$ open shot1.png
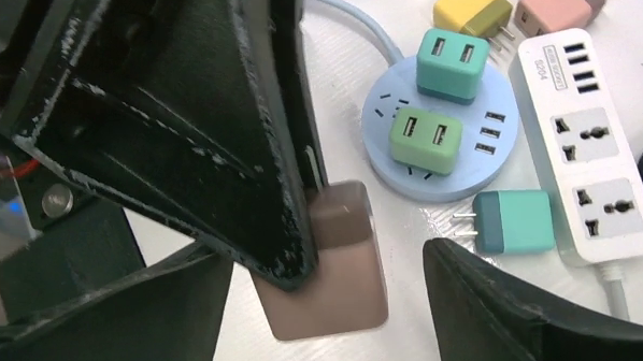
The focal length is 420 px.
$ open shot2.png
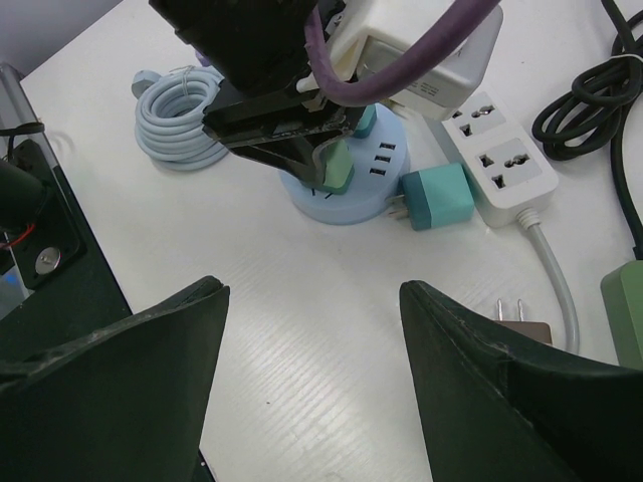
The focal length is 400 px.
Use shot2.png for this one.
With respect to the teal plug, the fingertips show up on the left side of the frame.
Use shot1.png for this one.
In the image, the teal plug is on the right.
